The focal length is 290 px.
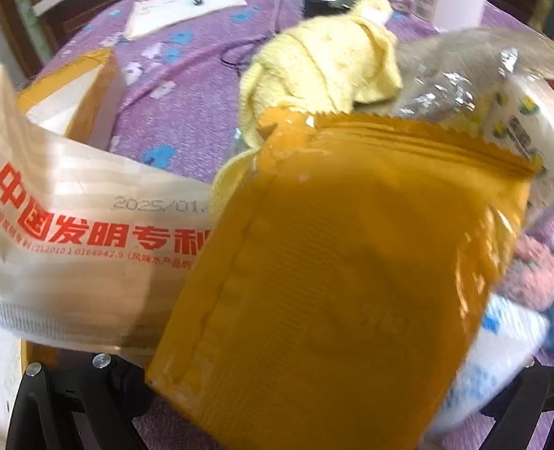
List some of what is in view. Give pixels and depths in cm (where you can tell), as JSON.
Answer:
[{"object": "yellow box", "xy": [76, 95]}, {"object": "orange pouch", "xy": [338, 296], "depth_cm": 4.4}, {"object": "yellow towel", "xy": [324, 63], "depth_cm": 9.2}]

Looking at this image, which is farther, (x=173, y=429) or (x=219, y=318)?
(x=173, y=429)

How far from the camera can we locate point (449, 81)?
90 millimetres

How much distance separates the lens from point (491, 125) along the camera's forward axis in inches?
3.70

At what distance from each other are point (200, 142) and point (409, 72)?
0.12 metres

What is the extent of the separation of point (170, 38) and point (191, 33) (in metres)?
0.02

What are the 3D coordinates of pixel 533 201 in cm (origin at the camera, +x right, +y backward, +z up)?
(10.0, -7.9, 0.8)

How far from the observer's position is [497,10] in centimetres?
31.0

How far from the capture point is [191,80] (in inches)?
8.18

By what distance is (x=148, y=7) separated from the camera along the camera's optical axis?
35.1cm

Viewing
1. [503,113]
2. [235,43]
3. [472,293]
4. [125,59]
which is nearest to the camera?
[472,293]

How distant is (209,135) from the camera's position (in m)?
0.17

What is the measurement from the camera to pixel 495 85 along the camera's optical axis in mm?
78

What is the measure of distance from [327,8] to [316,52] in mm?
118

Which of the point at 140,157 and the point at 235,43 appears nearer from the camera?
the point at 140,157

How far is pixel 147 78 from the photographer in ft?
0.71

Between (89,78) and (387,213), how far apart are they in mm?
280

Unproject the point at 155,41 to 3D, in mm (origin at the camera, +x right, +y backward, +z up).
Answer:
(-154, -270, 214)
